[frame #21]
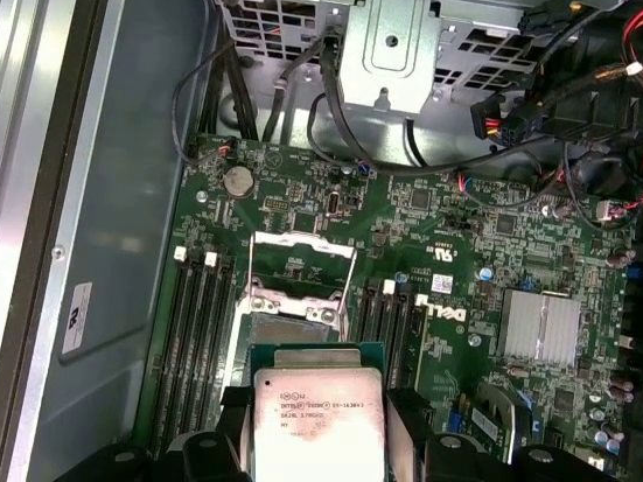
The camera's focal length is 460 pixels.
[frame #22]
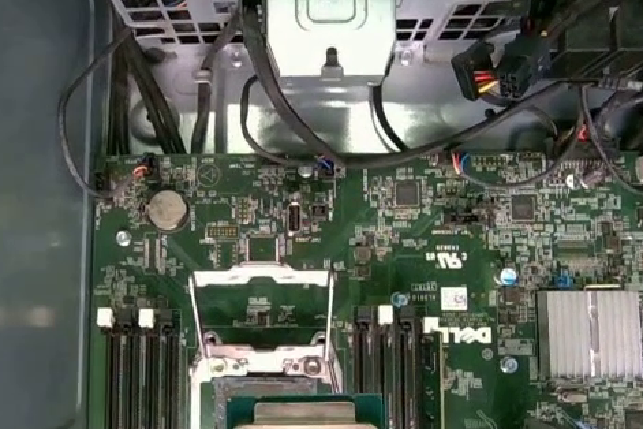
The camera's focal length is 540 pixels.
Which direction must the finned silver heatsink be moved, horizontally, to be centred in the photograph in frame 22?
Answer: left
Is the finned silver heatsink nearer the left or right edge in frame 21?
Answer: right
